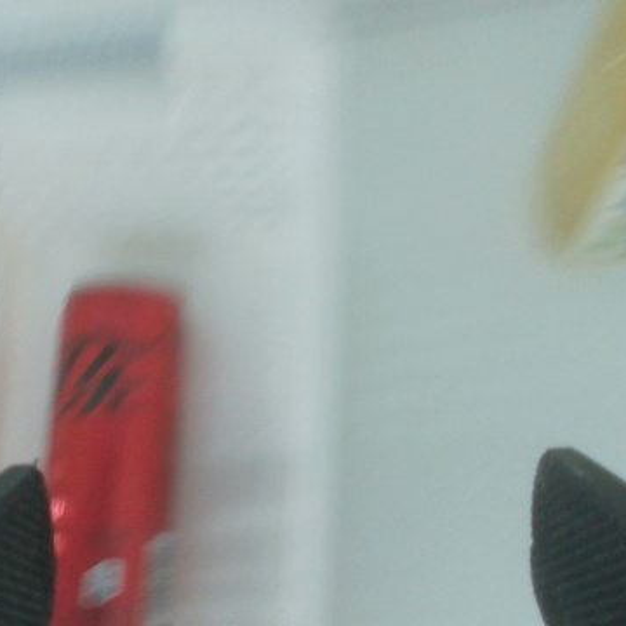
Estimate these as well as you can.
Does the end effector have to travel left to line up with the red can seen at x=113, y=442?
yes
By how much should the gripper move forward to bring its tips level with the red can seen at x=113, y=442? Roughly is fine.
~172 millimetres
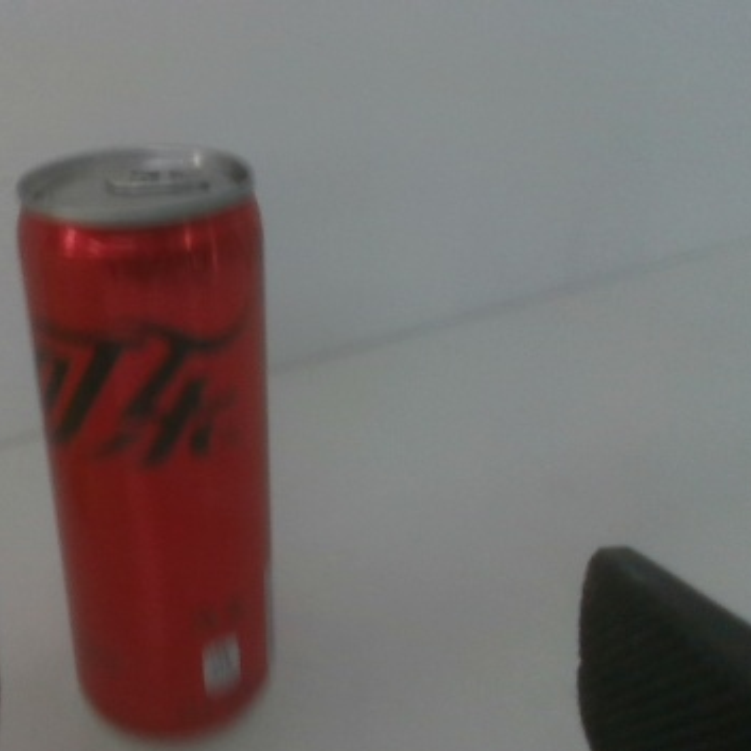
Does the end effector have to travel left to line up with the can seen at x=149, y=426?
yes
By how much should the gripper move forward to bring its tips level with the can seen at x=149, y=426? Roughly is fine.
~94 millimetres
